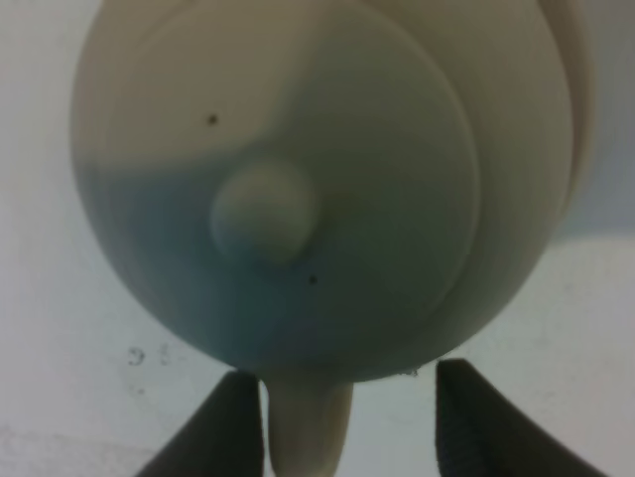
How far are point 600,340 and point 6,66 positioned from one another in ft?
0.553

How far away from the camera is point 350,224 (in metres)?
0.089

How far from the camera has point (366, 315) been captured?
0.093 metres

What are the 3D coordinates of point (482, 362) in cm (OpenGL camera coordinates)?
(4.5, -3.4, -16.6)

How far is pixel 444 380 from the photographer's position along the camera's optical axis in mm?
107

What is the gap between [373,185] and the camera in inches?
3.45

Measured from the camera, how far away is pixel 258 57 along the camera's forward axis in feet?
0.282

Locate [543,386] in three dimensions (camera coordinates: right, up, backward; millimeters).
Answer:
(61, -40, -166)

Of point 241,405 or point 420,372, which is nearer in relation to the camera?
point 241,405

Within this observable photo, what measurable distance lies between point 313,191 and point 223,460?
41mm

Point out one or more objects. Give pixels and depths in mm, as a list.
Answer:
- loop handle (308, 426): 110 mm
- knobbed lid (263, 215): 86 mm

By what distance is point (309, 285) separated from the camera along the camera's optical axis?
9.1 cm

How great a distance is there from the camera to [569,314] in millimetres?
157

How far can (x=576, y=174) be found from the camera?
14.3cm

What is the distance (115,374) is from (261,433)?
0.292 feet

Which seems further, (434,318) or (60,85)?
(60,85)
